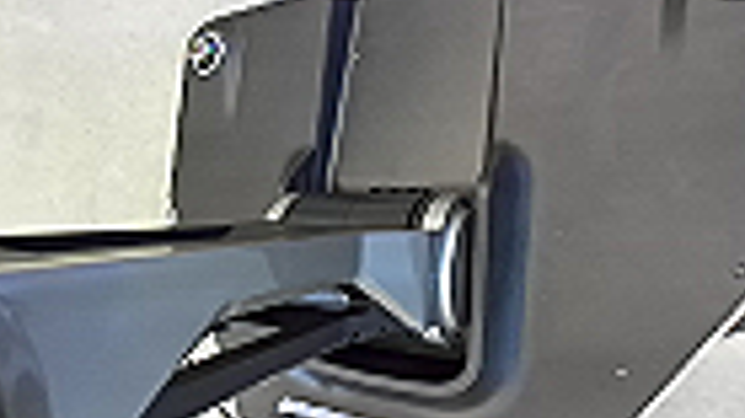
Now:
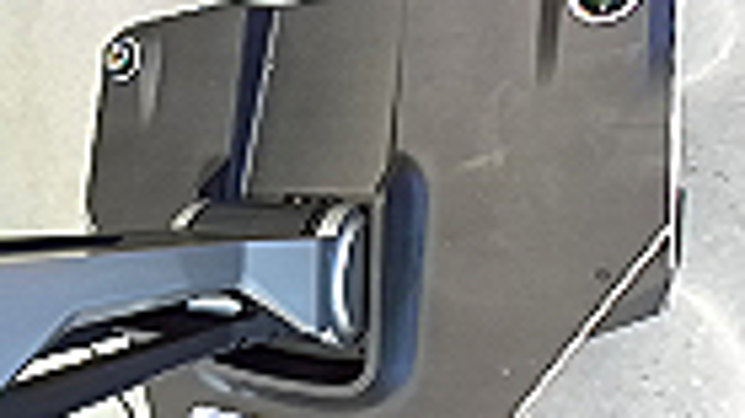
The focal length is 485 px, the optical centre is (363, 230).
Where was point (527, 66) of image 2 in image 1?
[649, 44]
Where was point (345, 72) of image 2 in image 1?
[435, 59]
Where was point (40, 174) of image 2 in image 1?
[117, 170]
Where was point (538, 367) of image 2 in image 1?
[666, 368]
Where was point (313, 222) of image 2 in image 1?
[415, 215]
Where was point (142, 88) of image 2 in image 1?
[224, 82]
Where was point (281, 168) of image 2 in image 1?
[369, 159]
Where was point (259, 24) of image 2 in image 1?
[344, 12]
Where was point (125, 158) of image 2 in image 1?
[210, 151]
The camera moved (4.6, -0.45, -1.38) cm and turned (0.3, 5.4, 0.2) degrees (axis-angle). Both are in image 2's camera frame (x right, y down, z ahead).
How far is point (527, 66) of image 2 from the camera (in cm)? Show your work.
In image 1: (649, 44)
Lens distortion: small
With the camera's turn undone = (649, 44) rotated by (-0.3, -5.4, -0.2) degrees = (589, 55)
Shift in x = 589 - 527 = 62 px
Pixels from centre = 589 - 363 = 226 px
Depth = (focal length * move right - pixels from centre * move ahead) / shift = (485 * 4.6 - 226 * (-1.38)) / 62 = (2231 - (-311.88)) / 62 = 2542.88 / 62 = 41.0 cm
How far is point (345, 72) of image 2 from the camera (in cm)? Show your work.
In image 1: (435, 59)
Lens distortion: small
With the camera's turn undone = (435, 59) rotated by (-0.3, -5.4, -0.2) degrees = (388, 63)
Shift in x = 388 - 345 = 43 px
Pixels from centre = 388 - 363 = 25 px
Depth = (focal length * move right - pixels from centre * move ahead) / shift = (485 * 4.6 - 25 * (-1.38)) / 43 = (2231 - (-34.5)) / 43 = 2265.5 / 43 = 52.7 cm
